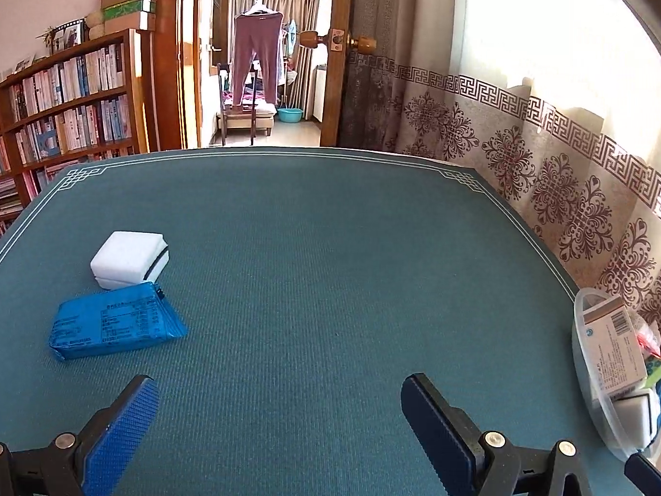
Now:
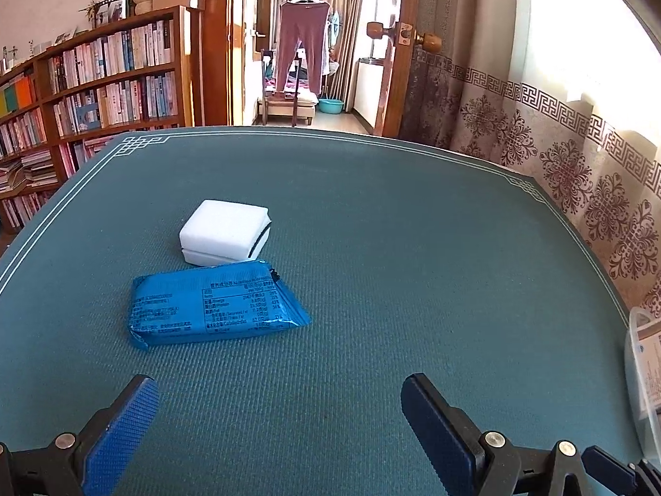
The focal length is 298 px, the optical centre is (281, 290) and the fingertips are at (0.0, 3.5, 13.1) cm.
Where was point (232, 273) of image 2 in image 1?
[124, 295]
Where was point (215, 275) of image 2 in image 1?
[112, 298]
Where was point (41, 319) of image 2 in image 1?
out of view
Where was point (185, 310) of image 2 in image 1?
[87, 328]
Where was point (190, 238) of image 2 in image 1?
[98, 267]
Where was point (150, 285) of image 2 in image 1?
[65, 309]
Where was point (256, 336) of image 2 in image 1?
[146, 348]
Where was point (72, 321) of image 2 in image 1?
[17, 342]
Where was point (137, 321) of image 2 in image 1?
[54, 339]
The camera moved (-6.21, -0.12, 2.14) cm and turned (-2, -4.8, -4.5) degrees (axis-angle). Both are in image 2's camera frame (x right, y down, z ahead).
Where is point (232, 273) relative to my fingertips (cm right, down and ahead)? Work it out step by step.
Same point in image 1: (124, 295)
Lens distortion: too large to triangulate
Estimated depth ≈ 17.0 cm
Right of the camera = (x - centre x) · depth / focal length = (232 - 281) · 17.0 / 298 = -2.8 cm
Down from the camera = (y - centre y) · depth / focal length = (273 - 290) · 17.0 / 298 = -1.0 cm
From the fingertips = (right, down, depth) - fingertips = (-2.8, -1.0, 17.0) - (0.0, 3.5, 13.1) = (-2.8, -4.5, 3.9) cm
Would the fingertips close on that exact spot? no
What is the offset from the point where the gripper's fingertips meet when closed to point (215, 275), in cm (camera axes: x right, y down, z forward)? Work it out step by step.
Same point in image 1: (112, 298)
Lens distortion: too large to triangulate
Estimated depth ≈ 16.8 cm
Right of the camera = (x - centre x) · depth / focal length = (215 - 281) · 16.8 / 298 = -3.7 cm
Down from the camera = (y - centre y) · depth / focal length = (275 - 290) · 16.8 / 298 = -0.8 cm
From the fingertips = (right, down, depth) - fingertips = (-3.7, -0.8, 16.8) - (0.0, 3.5, 13.1) = (-3.7, -4.3, 3.7) cm
Would the fingertips close on that exact spot? no
